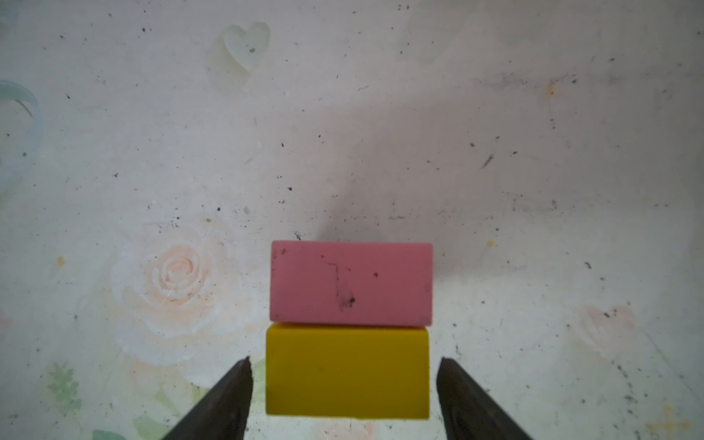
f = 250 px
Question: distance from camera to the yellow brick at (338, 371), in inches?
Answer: roughly 3.5 inches

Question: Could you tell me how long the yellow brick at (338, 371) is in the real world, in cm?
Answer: roughly 5.9 centimeters

